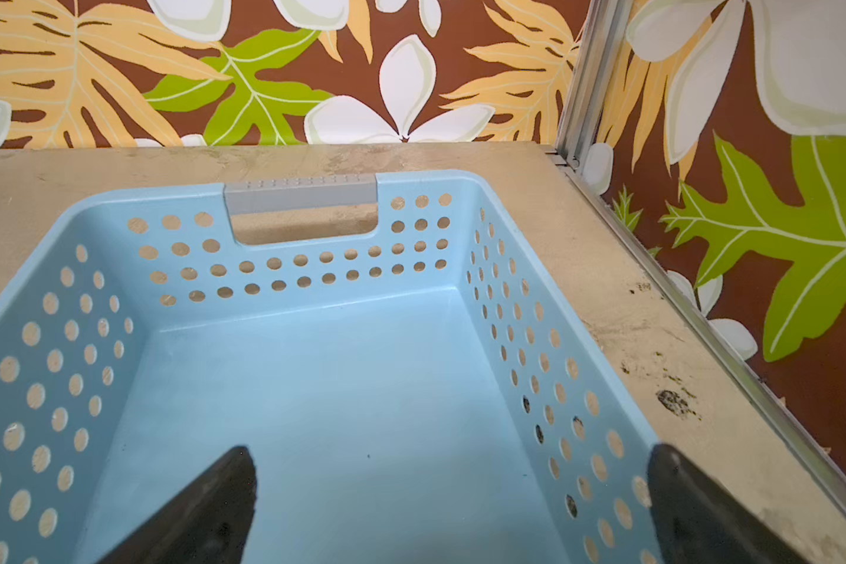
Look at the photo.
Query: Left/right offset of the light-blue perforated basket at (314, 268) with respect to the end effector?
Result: Probably 88 millimeters left.
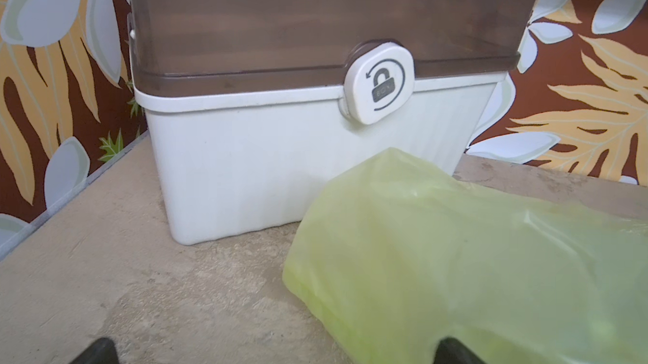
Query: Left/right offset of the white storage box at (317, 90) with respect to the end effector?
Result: Probably 29 millimeters right.
